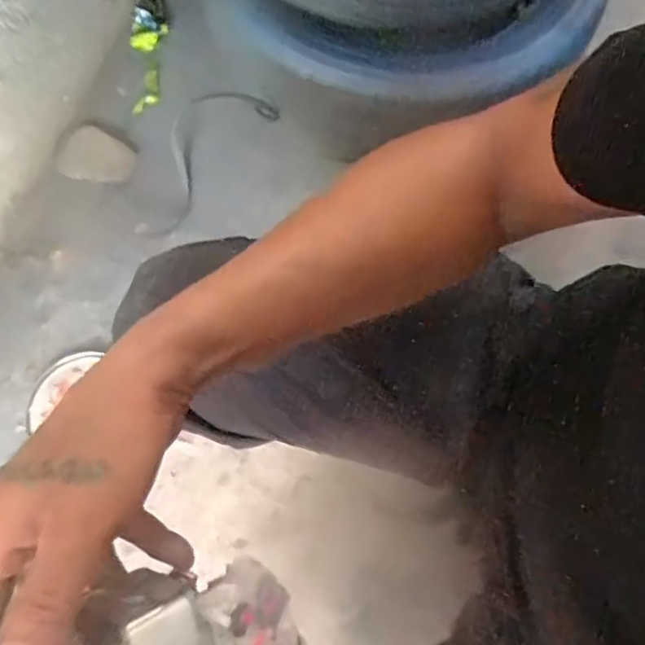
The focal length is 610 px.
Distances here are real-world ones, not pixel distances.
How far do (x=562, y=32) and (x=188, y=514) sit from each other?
0.730 m

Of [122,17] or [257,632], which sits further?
[122,17]

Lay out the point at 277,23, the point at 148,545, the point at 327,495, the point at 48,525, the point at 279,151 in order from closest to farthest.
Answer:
the point at 48,525
the point at 148,545
the point at 277,23
the point at 327,495
the point at 279,151

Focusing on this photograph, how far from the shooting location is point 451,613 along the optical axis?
77.1cm

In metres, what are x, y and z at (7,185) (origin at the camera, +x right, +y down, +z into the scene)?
(-0.385, -0.168, 0.742)

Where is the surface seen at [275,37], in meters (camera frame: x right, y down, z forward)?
(-0.054, -0.328, 0.699)

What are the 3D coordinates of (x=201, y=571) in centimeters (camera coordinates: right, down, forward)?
(-14.8, 30.4, 74.3)

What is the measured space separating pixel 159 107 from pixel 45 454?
0.719 m

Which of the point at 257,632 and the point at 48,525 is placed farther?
the point at 257,632

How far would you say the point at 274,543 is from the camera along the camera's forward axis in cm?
76.3

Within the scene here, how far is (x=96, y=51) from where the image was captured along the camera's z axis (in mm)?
820

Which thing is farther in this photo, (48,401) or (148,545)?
(48,401)

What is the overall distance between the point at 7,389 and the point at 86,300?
14.9 cm

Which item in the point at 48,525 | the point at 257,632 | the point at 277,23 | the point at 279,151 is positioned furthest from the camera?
the point at 279,151

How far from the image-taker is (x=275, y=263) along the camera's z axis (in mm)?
306

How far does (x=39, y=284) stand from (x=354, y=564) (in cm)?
55.6

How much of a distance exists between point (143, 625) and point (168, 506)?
0.515 m

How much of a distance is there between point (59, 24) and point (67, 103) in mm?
98

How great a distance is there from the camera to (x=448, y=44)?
2.344 feet

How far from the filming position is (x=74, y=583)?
239mm

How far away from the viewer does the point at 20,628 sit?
0.750 feet

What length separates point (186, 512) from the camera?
751 mm

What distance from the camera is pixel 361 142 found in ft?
2.687
